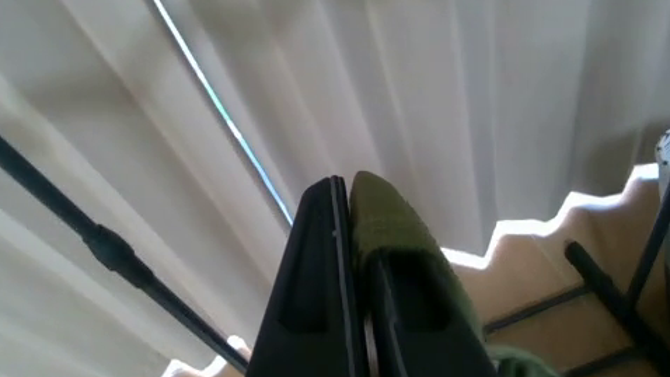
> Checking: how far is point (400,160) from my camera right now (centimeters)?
91.5
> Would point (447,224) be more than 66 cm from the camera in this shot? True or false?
true
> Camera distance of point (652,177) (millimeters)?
1129
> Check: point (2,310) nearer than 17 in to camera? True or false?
false
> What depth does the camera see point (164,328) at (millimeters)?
1076
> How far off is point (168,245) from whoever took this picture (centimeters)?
84.4
